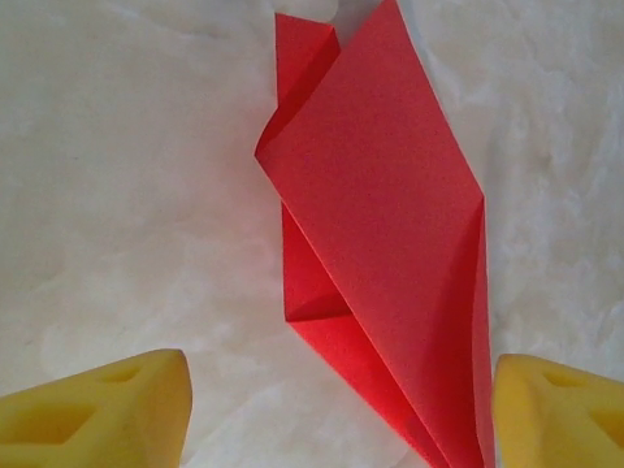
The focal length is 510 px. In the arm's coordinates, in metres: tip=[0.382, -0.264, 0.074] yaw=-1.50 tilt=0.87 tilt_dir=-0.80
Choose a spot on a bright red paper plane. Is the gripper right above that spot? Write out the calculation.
Bright red paper plane: pixel (378, 226)
Spot straight below the gripper: (197, 328)
Offset right in the image ~ 0.056 m
Offset up in the image ~ 0.027 m
Image right, in the arm's axes = (cos(yaw), sin(yaw)) = (cos(-1.50), sin(-1.50)) = (0.071, -0.997)
Image up, in the arm's axes = (-sin(yaw), cos(yaw)) = (0.997, 0.071)
Move = offset right * image right + offset up * image up = 0.056 * (0.071, -0.997) + 0.027 * (0.997, 0.071) = (0.031, -0.054) m
Goal = tip + move = (0.382, -0.264) + (0.031, -0.054) = (0.413, -0.318) m
Length of the move = sqrt(0.031**2 + (-0.054)**2) = 0.062 m
Lined up (within 0.02 m)? 0.062 >= 0.02, so no
